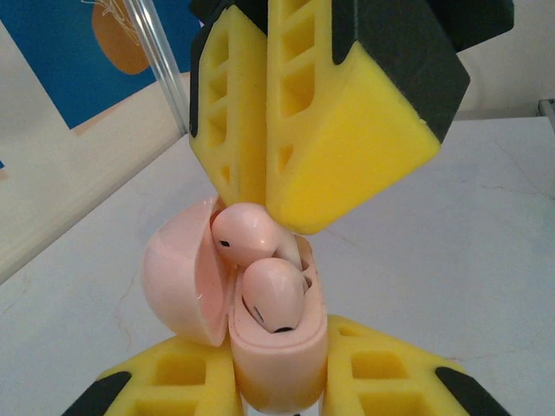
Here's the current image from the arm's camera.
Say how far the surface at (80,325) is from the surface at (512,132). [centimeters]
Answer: 63
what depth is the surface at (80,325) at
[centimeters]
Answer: 39
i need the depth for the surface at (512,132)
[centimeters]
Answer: 49
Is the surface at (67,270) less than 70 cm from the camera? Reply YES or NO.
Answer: YES.
